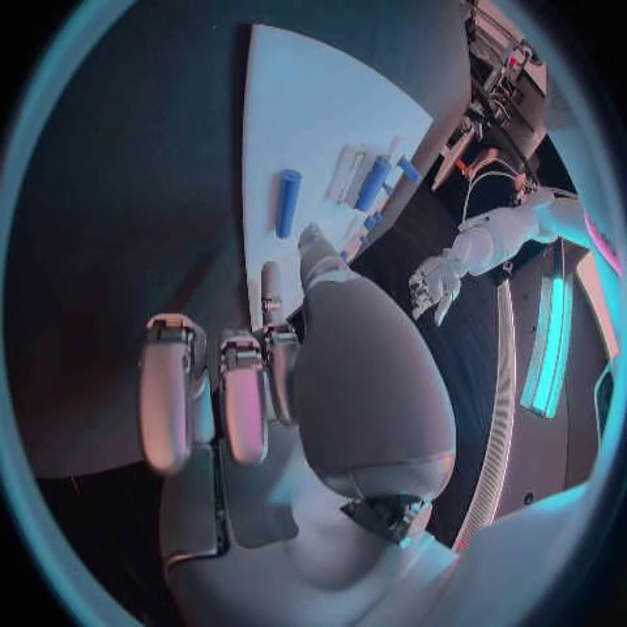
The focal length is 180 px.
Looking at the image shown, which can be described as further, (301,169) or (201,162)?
(301,169)

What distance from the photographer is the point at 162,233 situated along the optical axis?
81 millimetres

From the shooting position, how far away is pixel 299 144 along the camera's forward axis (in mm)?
108

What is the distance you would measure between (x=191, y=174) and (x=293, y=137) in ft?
0.23

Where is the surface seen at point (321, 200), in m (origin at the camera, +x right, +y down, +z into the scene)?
(0.015, -0.101, 0.184)

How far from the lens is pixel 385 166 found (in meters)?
0.17

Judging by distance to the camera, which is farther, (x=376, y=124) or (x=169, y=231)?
(x=376, y=124)

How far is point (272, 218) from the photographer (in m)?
0.15

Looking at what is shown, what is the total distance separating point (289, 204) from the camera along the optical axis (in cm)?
12.7

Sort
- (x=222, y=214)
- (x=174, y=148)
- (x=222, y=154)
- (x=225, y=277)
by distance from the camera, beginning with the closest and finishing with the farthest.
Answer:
(x=174, y=148) < (x=222, y=154) < (x=222, y=214) < (x=225, y=277)

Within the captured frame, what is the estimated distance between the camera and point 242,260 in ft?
0.53

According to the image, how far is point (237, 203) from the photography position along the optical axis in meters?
0.11

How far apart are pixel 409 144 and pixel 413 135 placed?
0.054 feet

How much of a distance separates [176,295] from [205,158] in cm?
9.1

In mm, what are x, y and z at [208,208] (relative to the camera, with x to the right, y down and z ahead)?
(-66, -54, 97)

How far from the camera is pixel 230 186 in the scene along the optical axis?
98 millimetres

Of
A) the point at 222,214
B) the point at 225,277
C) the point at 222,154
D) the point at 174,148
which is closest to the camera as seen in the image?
the point at 174,148

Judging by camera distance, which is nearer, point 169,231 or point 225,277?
point 169,231

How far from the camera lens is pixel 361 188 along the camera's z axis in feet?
0.63

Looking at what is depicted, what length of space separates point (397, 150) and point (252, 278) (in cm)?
26.3

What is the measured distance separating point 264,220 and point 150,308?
111 millimetres

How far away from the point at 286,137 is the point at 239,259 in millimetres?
95

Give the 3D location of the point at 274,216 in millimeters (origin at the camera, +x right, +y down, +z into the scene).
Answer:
(-30, -68, 146)
